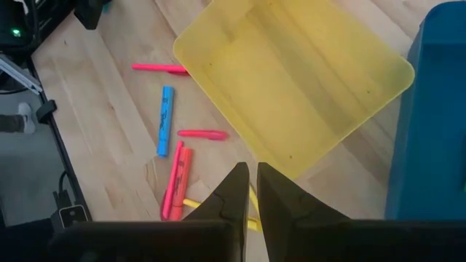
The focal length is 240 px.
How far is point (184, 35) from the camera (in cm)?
33.7
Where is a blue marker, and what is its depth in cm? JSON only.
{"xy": [169, 91], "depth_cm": 39.7}
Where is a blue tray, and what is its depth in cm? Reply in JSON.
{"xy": [426, 197], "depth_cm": 27.5}
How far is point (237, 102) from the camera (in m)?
0.37
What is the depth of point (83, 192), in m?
0.47
